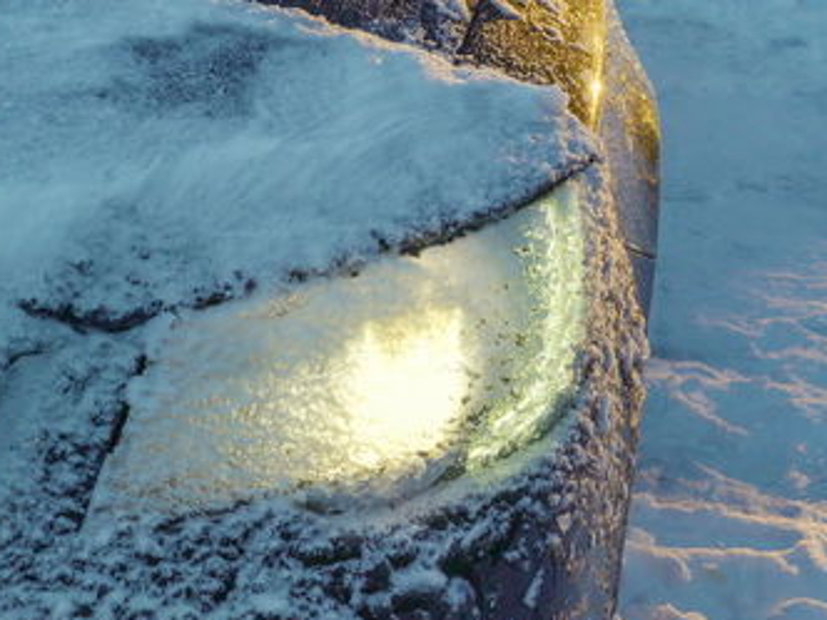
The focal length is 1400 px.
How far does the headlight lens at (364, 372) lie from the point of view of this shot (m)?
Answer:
1.132 m, roughly.
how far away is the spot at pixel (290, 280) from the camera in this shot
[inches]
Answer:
Somewhere near 45.9 in.
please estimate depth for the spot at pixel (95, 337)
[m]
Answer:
Roughly 1.110 m from the viewpoint.
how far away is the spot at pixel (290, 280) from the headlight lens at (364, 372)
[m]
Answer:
I get 0.104 m.
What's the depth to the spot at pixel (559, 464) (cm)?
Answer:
Looks like 113.9 cm.
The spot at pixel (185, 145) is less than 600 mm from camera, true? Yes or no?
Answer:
No
